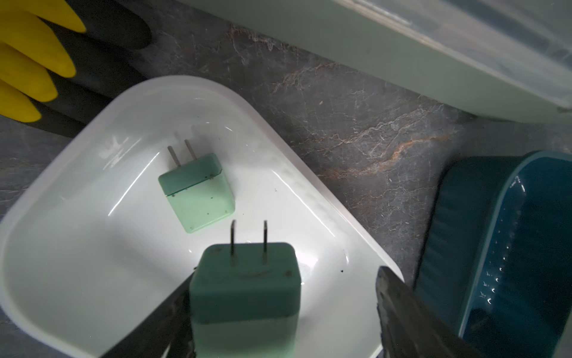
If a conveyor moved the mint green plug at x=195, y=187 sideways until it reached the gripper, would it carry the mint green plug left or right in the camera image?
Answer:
right
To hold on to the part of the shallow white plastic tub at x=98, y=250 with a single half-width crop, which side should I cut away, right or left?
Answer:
right
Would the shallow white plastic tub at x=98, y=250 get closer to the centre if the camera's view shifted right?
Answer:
no
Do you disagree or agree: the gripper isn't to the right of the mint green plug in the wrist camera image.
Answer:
disagree
